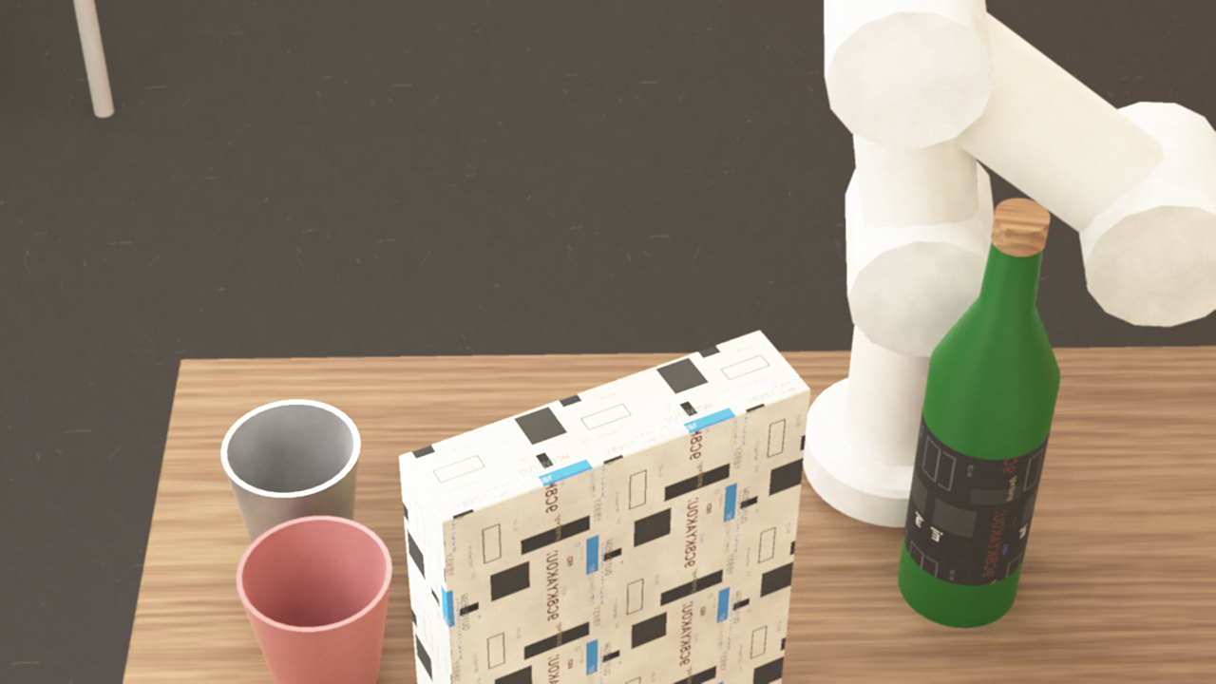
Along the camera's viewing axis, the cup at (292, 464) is 1.4 m out.
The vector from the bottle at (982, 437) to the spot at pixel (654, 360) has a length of 0.3 m.
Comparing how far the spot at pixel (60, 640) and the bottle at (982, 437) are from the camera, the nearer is the bottle at (982, 437).
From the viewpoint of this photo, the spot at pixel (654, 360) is 1.5 m away.
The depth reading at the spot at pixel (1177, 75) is 3.2 m.
